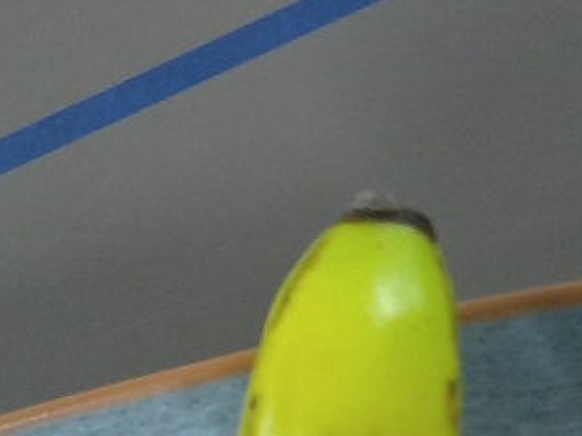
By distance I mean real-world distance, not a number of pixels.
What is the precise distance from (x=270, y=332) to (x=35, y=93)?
0.14 meters

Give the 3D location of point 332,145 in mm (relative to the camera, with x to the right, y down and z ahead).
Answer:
(11, -20, 245)

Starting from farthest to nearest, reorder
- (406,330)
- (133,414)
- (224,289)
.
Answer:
(224,289)
(133,414)
(406,330)

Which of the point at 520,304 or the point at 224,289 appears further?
the point at 224,289

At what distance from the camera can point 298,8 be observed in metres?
0.25

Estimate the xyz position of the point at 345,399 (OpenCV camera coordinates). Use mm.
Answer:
(8, 26, 126)

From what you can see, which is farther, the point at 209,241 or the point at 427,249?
the point at 209,241

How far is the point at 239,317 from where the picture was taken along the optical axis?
0.787 ft

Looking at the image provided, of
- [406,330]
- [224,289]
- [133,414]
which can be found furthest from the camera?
[224,289]

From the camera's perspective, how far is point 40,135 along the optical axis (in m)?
0.25

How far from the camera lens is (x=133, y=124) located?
0.817 feet

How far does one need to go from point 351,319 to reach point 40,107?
152 millimetres

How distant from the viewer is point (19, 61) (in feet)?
0.83

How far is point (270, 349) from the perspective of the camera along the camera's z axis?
5.44 inches

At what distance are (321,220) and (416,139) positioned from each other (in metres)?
0.03

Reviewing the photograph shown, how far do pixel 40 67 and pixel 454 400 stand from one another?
0.554 ft

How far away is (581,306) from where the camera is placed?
0.18 m

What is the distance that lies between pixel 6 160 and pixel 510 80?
0.14 m

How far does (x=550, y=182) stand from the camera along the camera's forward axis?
0.789 ft

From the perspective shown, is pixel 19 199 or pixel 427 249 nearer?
pixel 427 249

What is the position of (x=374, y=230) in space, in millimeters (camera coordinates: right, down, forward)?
(13, 2, 140)

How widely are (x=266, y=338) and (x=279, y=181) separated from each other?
107 millimetres

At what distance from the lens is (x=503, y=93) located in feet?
0.80
